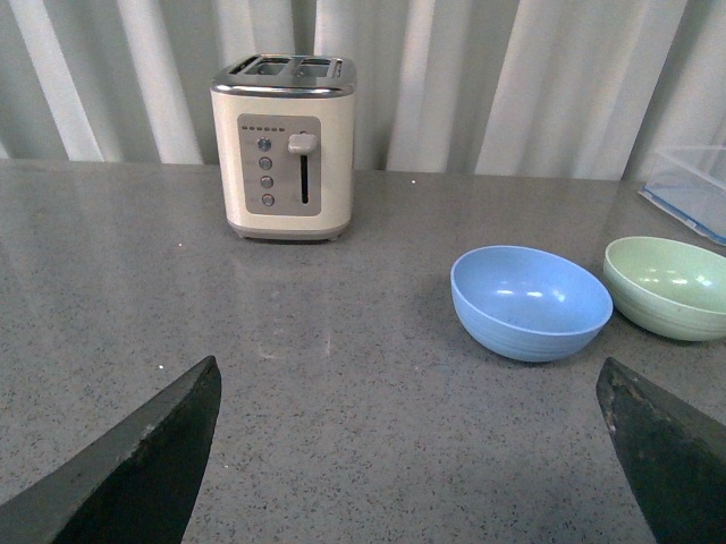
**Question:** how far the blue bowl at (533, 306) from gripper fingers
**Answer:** about 366 mm

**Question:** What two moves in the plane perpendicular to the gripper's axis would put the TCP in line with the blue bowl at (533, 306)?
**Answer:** 155 mm right, 170 mm down

